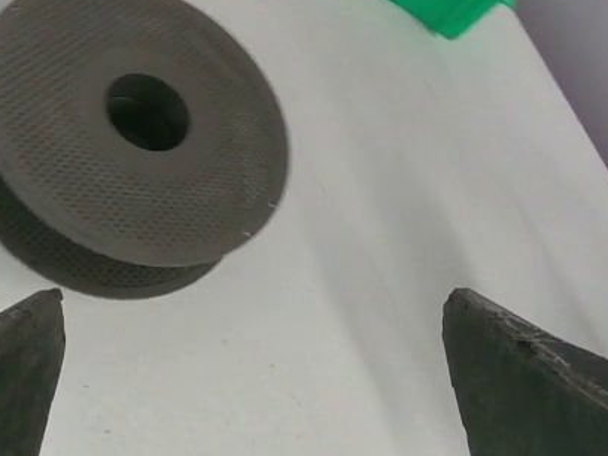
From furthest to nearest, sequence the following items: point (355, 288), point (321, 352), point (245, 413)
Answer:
point (355, 288) > point (321, 352) > point (245, 413)

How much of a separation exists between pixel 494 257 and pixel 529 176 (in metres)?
0.136

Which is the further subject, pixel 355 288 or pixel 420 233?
pixel 420 233

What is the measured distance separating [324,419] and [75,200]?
227 mm

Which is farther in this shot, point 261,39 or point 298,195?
point 261,39

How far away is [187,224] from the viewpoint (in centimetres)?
36.4

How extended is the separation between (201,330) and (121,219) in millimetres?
109

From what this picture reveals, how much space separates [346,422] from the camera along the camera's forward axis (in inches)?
17.82

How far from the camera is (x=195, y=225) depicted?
36.7cm

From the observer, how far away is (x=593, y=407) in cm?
8.5

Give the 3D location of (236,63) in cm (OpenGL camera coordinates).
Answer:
(-4.7, 11.3, -43.8)

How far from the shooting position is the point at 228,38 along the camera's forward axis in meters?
0.443

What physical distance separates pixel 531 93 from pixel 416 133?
9.18 inches

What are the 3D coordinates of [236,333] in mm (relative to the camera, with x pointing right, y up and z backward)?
(-47, -71, -432)

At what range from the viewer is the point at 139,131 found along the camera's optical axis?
1.344ft

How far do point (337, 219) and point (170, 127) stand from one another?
0.172 meters

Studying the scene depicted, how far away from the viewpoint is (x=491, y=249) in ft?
2.026

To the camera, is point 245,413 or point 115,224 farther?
point 245,413

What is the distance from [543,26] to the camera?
878mm

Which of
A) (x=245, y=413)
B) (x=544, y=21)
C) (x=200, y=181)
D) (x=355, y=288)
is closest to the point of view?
(x=200, y=181)

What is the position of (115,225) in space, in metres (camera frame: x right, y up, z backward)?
(-0.102, 0.001, -0.339)

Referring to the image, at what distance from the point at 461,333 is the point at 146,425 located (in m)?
0.283

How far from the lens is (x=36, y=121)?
13.25 inches
